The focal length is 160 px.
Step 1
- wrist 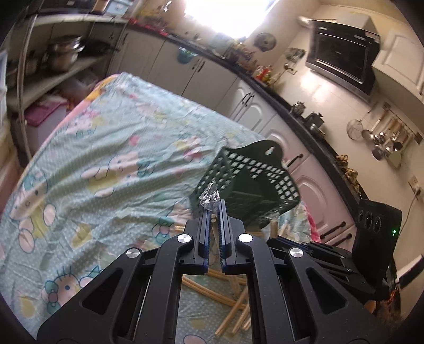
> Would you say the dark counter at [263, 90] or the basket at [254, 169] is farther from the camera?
The dark counter
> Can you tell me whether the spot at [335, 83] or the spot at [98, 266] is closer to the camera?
The spot at [98, 266]
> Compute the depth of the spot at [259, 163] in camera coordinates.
280 millimeters
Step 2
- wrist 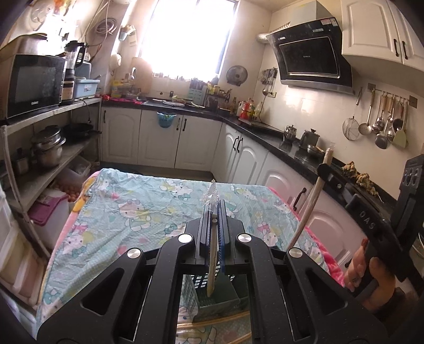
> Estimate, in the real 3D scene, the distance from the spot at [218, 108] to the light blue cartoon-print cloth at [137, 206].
1658 millimeters
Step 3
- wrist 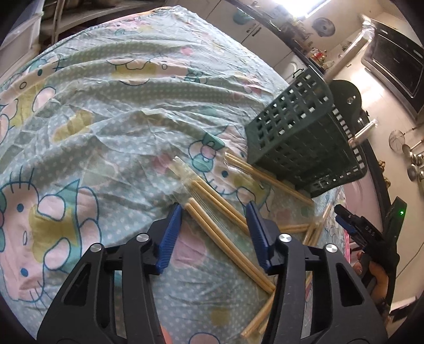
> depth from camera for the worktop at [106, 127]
106 millimeters
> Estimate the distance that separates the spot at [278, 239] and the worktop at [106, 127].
139 millimeters
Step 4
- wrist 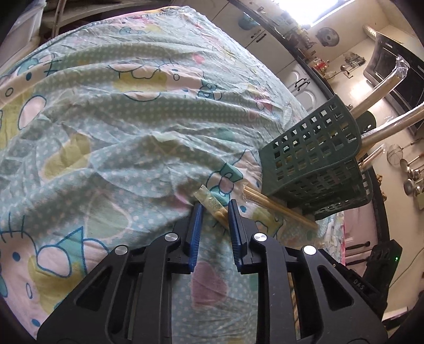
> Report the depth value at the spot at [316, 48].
1262 millimeters
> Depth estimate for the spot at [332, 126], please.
120 millimeters
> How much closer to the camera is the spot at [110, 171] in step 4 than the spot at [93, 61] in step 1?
674 millimeters
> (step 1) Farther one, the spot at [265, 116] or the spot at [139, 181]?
The spot at [265, 116]
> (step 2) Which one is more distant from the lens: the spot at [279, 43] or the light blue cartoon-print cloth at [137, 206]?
The spot at [279, 43]
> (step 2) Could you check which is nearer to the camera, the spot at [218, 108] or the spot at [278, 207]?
The spot at [278, 207]
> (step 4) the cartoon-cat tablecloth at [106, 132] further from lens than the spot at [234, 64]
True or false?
False
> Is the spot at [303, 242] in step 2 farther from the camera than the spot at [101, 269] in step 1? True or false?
True
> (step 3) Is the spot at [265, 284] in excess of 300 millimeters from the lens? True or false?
False
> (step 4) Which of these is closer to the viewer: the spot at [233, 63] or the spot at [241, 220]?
The spot at [241, 220]
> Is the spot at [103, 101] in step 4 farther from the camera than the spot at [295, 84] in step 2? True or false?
False
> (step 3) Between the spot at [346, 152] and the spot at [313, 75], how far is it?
113 millimeters
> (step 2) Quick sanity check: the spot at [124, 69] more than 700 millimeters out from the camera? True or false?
True
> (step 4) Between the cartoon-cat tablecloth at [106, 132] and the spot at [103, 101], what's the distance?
27 millimeters
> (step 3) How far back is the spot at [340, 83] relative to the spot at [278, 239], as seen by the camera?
62 millimeters
